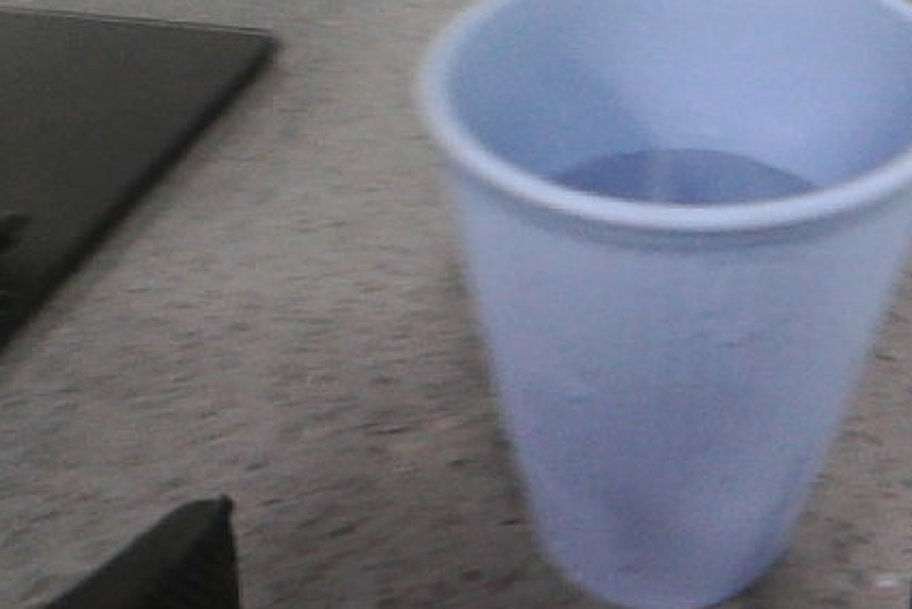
Q: How far must the end effector travel sideways and vertically to aim directly at the light blue cup at pixel [695, 261] (centimetres)?
A: right by 1.3, then up by 2.6
Q: How far is the light blue cup at pixel [695, 261] beyond where the jaws currently end, along the gripper axis (centimetres)? Just the number.
A: 2.9
